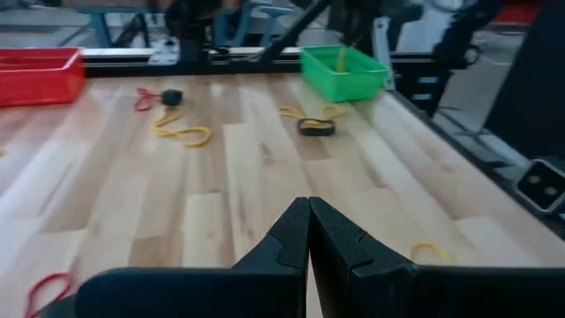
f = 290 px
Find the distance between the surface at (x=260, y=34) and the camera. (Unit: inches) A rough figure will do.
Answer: 78
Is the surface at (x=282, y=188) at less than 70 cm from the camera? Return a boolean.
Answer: true
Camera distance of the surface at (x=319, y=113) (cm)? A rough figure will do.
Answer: 46
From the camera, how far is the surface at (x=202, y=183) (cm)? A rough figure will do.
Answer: 32
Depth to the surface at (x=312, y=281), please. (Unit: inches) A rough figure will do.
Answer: 9
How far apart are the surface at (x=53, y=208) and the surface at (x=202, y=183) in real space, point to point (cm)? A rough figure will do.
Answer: 14
